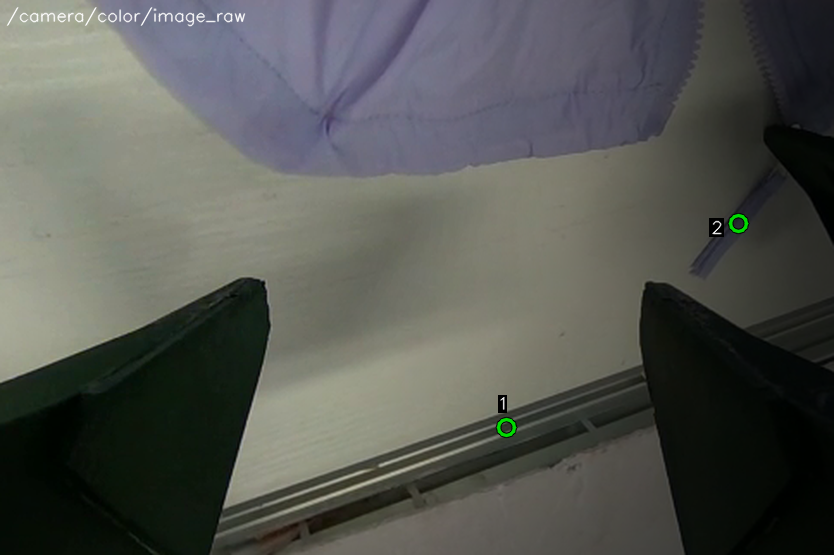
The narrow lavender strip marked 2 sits 192 mm from the gripper's fingertips.
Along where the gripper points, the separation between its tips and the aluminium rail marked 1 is 39 mm.
